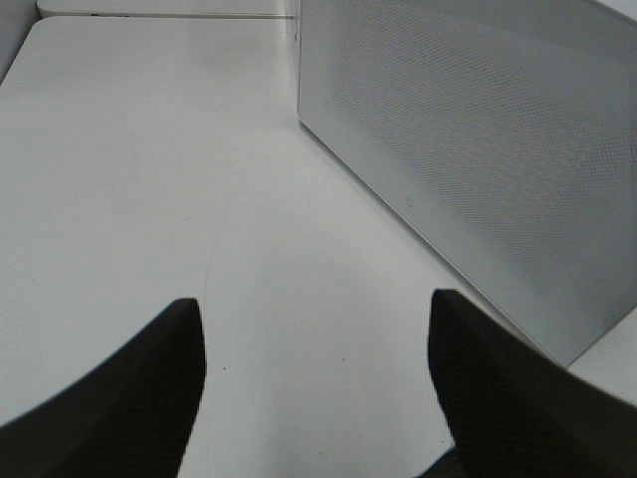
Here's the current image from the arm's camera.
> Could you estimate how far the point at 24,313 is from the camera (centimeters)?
36.5cm
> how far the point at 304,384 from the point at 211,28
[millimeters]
488mm
